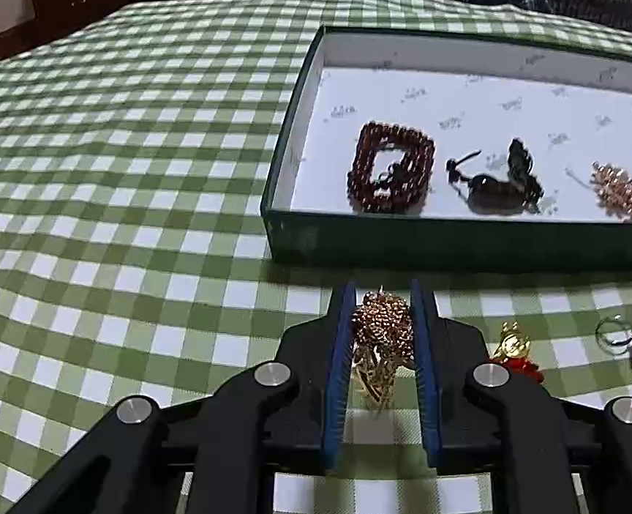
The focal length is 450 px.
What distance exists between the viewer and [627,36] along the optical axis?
1.466 feet

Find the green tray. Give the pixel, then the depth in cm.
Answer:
(304, 244), 19.5 cm

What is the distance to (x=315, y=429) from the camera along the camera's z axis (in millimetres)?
70

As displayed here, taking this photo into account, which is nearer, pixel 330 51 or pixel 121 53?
pixel 330 51

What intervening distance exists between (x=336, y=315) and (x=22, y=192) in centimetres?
25.5

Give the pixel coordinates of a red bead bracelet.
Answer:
(390, 167)

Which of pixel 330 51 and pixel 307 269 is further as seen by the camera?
pixel 330 51

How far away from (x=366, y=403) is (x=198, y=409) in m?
0.097

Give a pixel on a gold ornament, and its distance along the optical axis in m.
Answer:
[381,343], 0.126 m

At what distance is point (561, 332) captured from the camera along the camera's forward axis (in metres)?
0.174

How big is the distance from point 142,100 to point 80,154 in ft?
0.232

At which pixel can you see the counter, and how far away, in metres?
(92, 174), 0.258 metres

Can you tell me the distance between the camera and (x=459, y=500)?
0.445ft

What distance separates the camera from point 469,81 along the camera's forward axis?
12.29 inches

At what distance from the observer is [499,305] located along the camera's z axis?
0.187 metres

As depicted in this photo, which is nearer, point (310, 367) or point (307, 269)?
point (310, 367)

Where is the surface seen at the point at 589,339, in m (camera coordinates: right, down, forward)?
(0.117, 0.041, 0.170)

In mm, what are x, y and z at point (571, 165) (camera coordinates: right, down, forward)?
(158, -53, 243)

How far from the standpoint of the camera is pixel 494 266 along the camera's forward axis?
0.194m

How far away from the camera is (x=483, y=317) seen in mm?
184

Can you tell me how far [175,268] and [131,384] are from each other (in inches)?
2.44
